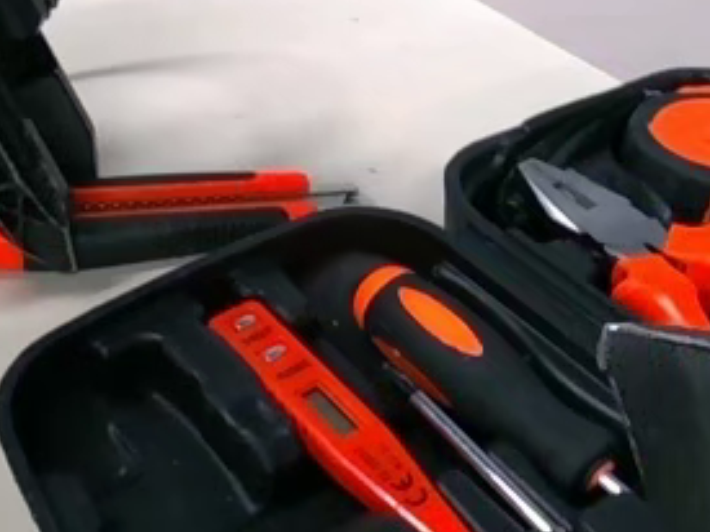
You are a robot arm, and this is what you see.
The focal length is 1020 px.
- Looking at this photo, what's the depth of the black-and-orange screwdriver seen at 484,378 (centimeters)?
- 26.0 cm, roughly.
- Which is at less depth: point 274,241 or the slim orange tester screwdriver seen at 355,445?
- the slim orange tester screwdriver seen at 355,445
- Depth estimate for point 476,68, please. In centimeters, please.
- The depth is 43.0 cm.
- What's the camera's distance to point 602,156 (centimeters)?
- 34.1 cm, roughly.
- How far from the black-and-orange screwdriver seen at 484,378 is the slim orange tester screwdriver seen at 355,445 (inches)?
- Approximately 1.5 in.
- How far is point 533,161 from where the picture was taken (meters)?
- It's roughly 0.326 m from the lens.
